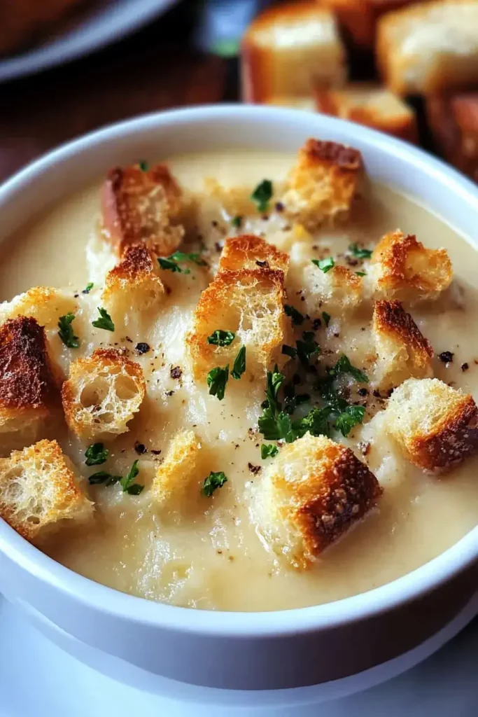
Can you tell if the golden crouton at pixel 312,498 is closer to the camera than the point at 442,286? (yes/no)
Yes
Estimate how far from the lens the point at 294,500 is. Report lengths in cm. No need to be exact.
It's roughly 28cm from the lens.
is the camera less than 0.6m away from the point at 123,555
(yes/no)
Yes
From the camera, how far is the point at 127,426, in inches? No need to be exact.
Approximately 12in.
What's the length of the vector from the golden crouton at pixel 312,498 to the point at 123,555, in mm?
Looks like 45mm.
